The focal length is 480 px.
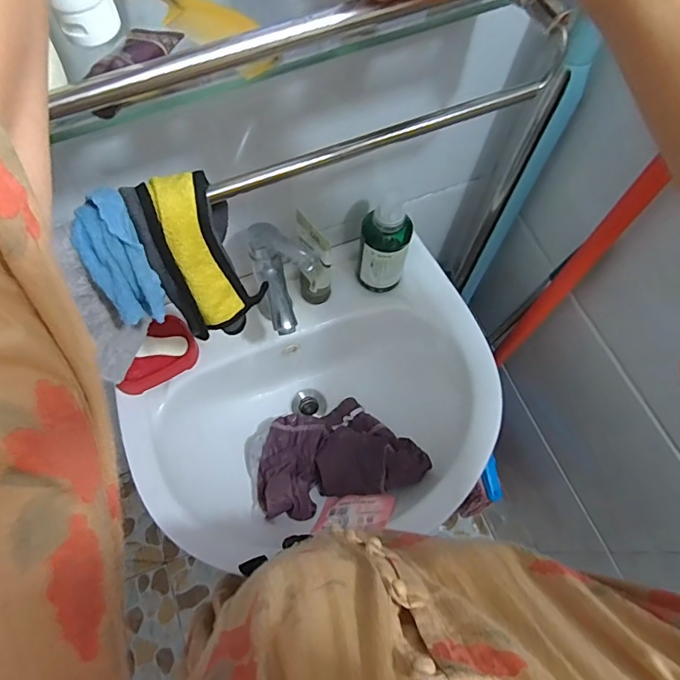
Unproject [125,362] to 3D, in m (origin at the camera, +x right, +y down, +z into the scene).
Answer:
(-0.232, 0.024, 0.507)

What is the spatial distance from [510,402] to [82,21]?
3.148 ft

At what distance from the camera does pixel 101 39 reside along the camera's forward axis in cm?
30.1

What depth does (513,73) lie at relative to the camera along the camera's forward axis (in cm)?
62.3

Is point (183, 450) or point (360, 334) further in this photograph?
point (360, 334)

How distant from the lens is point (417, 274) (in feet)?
2.618

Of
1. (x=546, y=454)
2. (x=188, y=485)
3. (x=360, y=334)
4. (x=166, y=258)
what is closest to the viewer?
(x=166, y=258)

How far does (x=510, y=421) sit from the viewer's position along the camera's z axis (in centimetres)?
104.6

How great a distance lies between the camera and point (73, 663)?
12.1cm

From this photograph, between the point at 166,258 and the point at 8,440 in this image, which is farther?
the point at 166,258

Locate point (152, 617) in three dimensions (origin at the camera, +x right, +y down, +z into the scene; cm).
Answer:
(-53.8, 79.6, 133.5)

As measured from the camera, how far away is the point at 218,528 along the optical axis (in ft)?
2.180

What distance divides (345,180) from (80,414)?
620mm

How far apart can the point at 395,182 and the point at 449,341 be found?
0.841ft

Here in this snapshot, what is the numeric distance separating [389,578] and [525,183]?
0.581m

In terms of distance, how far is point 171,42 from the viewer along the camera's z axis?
291mm

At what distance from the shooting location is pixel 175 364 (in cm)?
72.7

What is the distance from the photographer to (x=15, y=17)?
0.136 m

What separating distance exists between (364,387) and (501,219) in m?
0.349

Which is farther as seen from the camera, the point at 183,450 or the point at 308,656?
the point at 183,450

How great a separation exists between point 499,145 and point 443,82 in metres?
0.211

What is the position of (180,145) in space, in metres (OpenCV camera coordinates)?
(-0.176, -0.214, 0.529)

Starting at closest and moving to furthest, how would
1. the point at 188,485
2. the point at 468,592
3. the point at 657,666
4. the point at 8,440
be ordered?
the point at 8,440 < the point at 657,666 < the point at 468,592 < the point at 188,485
